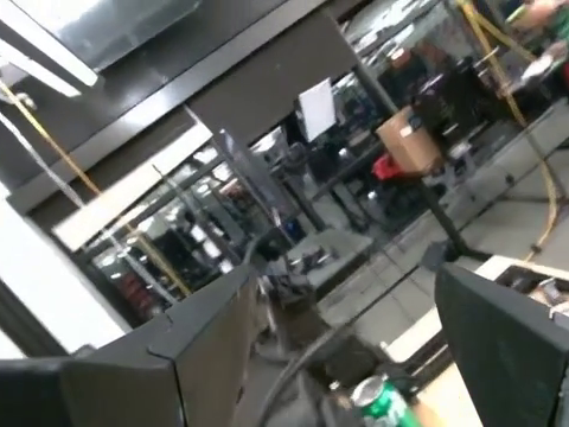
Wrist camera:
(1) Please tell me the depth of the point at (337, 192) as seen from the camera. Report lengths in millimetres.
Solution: Close to 3588 millimetres.
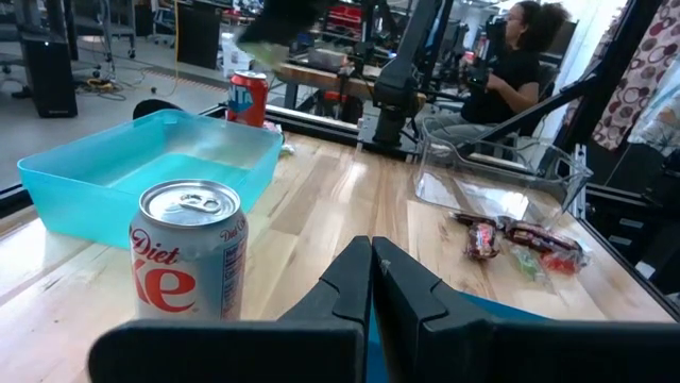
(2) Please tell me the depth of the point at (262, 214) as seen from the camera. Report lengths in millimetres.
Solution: Close to 433 millimetres.
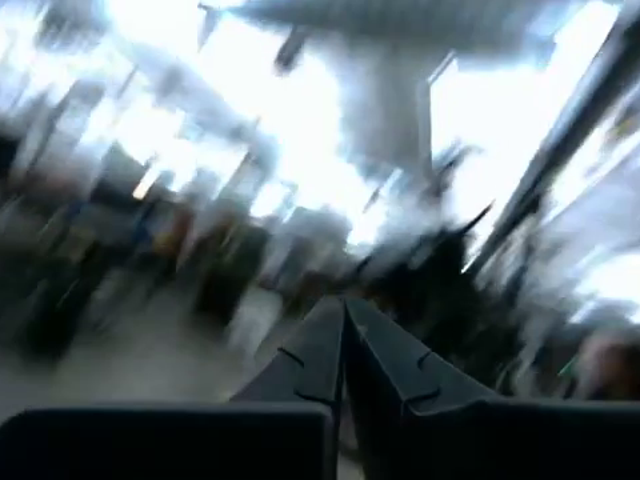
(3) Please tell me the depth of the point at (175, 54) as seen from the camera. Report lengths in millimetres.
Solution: Close to 3371 millimetres.
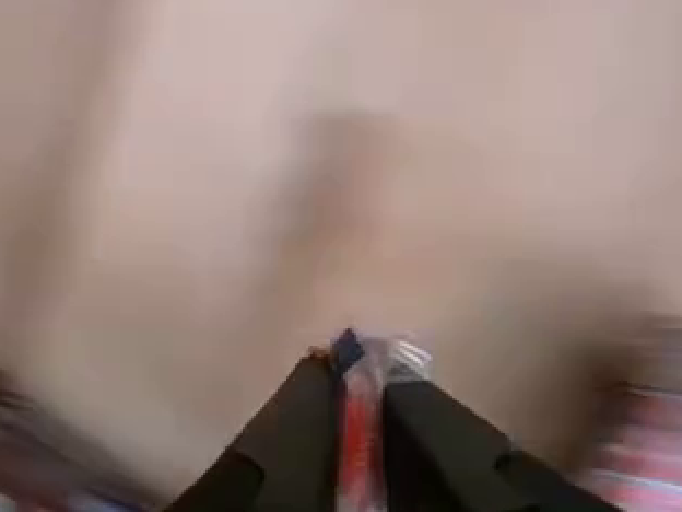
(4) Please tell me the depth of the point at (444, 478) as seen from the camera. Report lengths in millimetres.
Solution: Close to 69 millimetres.
